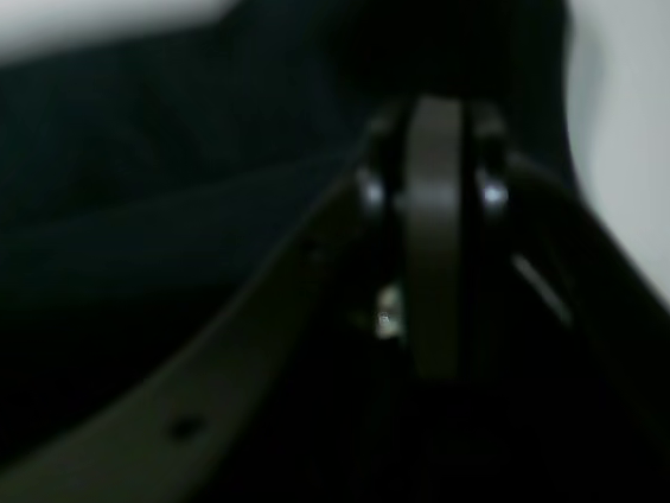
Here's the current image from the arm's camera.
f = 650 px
Question: Range to point (19,23)? Reply in plain English.
Answer: It's roughly 0.207 m from the lens.

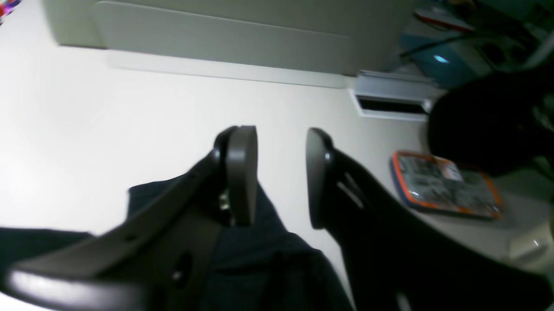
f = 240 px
Question: Range to the sleeve cloth at (259,250)? Reply in plain English.
Answer: It's roughly 0.306 m from the lens.

